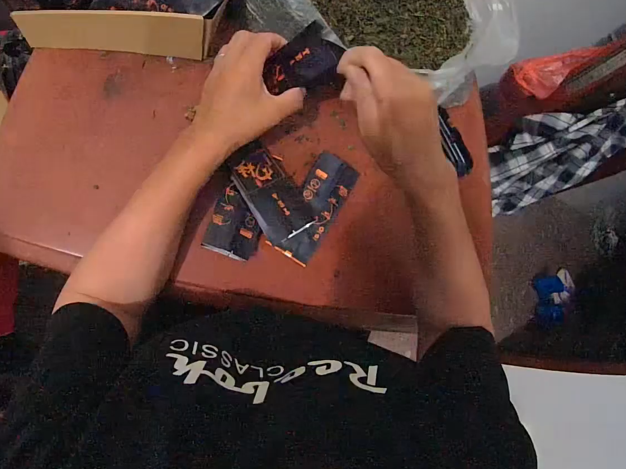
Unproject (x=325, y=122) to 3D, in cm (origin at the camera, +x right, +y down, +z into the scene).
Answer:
(1.9, -14.5, 43.3)

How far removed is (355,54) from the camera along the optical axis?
25.0 cm

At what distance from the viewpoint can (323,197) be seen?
16.13 inches

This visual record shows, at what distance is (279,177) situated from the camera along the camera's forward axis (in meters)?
0.388

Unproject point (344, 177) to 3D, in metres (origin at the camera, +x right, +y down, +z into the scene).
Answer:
(0.039, -0.068, 0.414)

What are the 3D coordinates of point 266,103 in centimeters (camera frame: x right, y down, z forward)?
(-4.3, -12.7, 31.5)

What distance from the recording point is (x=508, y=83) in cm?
71.6

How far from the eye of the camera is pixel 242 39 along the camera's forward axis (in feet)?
1.004

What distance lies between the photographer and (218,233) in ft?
1.172

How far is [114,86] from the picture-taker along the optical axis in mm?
345

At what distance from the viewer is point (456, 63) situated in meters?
0.421

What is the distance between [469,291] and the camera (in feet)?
1.130
